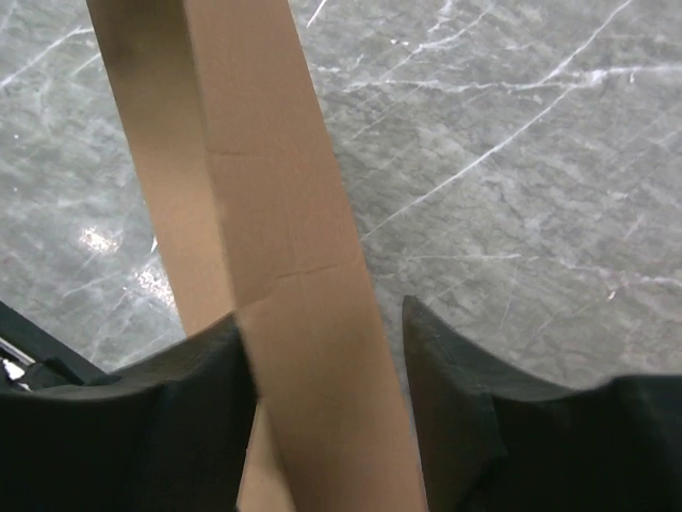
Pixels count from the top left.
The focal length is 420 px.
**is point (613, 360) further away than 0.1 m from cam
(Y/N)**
Y

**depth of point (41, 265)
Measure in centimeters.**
Looks like 34.0 cm.

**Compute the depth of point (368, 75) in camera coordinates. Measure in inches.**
Its depth is about 13.9 in.

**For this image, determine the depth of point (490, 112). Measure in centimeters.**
Around 35.2 cm.

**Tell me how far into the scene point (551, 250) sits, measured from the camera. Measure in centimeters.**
Point (551, 250) sits about 34.6 cm away.

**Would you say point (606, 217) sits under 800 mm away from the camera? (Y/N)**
Y

